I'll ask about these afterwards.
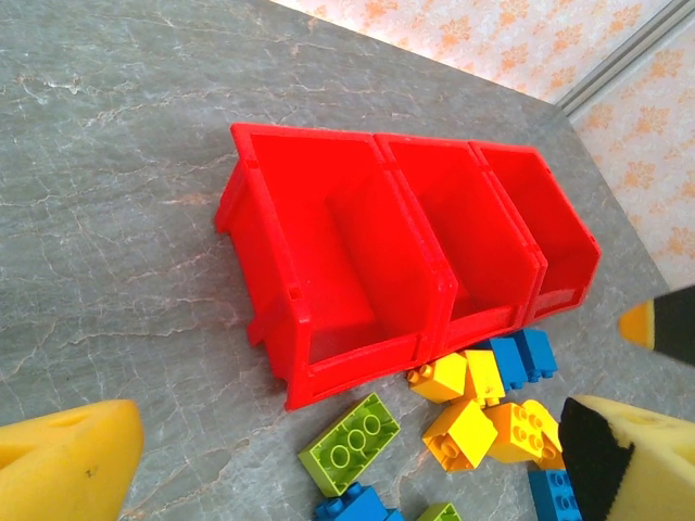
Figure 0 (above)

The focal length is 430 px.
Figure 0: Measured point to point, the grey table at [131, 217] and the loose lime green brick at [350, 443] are 0.21m apart.
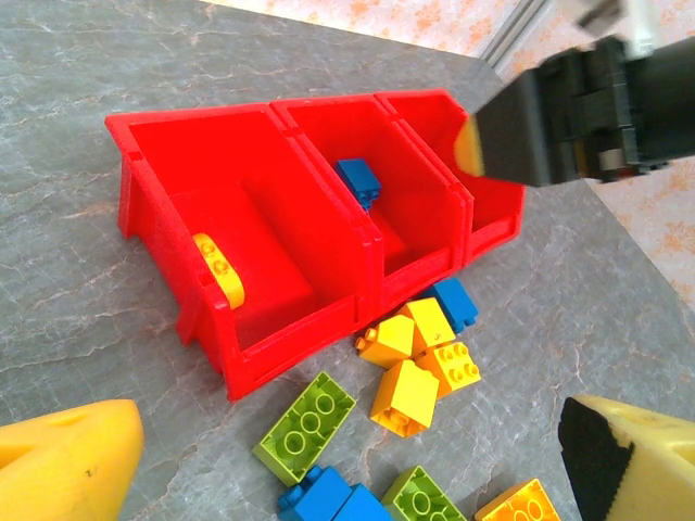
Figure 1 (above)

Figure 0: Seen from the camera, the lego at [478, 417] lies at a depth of 0.32m.
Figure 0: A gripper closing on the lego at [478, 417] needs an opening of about 0.05m.
